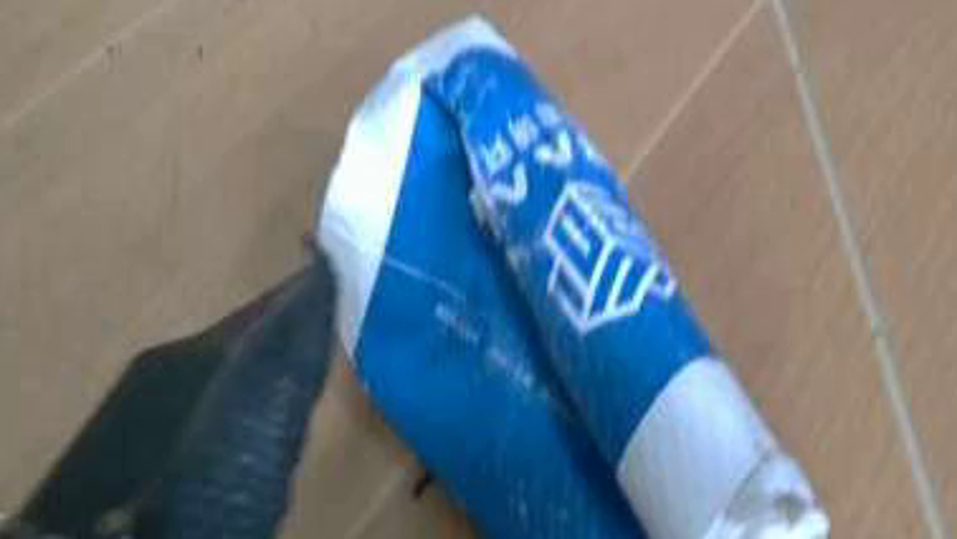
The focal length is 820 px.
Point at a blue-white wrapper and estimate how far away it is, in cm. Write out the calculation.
Location: (522, 337)
Edge pixels: (452, 493), (689, 316)
Apparent span = √((689 − 452)² + (493 − 316)²) = 296 px
Physical span ≈ 6.2 cm
Distance = focal length × physical span ÷ apparent span = 820 × 6.2 ÷ 296 = 17.2 cm
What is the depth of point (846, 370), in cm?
22.6
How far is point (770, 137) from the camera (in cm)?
26.0
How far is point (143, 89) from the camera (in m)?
0.247
